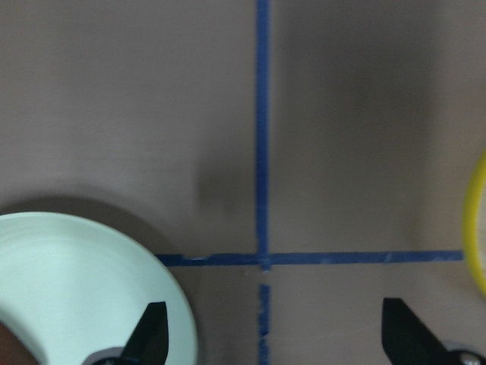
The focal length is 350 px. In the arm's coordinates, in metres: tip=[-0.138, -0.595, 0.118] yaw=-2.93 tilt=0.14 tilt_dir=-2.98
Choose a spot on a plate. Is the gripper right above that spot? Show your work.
Plate: at (80, 283)
Going straight down, the gripper lands at: (240, 237)
Gap right in the image: about -0.123 m
Gap up in the image: about -0.027 m
Image right, in the arm's axes = (cos(yaw), sin(yaw)) = (cos(-2.93), sin(-2.93)) = (-0.978, -0.210)
Image up, in the arm's axes = (-sin(yaw), cos(yaw)) = (0.210, -0.978)
Move = gap right * image right + gap up * image up = -0.123 * (-0.978, -0.210) + (-0.027) * (0.210, -0.978) = (0.115, 0.052) m
Goal = tip + move = (-0.138, -0.595) + (0.115, 0.052) = (-0.023, -0.543) m
Distance to move = sqrt(0.115^2 + 0.052^2) = 0.126 m
Lined up (within 0.02 m)? 0.126 >= 0.02, so no
